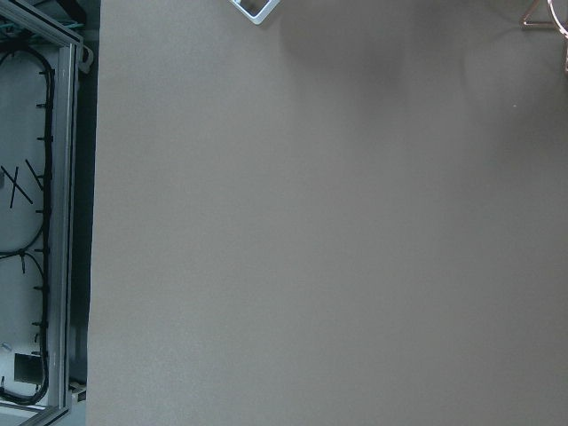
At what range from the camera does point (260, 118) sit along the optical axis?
0.400 metres

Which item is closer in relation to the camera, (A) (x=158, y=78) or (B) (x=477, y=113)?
(B) (x=477, y=113)

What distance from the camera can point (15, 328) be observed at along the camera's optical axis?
1307 mm

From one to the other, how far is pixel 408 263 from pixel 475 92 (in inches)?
6.42

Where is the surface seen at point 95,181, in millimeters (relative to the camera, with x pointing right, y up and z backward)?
(-195, 35, -426)

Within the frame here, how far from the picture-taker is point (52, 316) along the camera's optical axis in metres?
1.281

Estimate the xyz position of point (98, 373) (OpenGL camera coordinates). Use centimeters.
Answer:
(-19.4, -16.5, -43.0)

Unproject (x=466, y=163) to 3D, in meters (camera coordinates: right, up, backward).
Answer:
(0.163, 0.046, -0.369)

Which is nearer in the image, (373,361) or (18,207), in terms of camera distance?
(373,361)

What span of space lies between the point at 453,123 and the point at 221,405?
348 millimetres

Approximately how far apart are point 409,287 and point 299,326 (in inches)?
4.32

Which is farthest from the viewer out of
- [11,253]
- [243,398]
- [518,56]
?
[11,253]

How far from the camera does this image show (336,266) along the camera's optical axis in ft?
1.280

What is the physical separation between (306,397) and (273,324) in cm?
7.6

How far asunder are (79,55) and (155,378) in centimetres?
120.9

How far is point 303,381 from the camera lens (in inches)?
15.63

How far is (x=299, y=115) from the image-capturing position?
1.293ft

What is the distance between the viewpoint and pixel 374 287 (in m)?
0.384

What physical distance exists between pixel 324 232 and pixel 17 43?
4.488ft

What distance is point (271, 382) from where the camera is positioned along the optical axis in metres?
0.403

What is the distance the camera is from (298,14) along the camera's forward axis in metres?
0.393

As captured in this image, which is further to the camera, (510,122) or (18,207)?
(18,207)

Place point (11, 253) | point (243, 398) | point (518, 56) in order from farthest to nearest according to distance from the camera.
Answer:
point (11, 253)
point (243, 398)
point (518, 56)
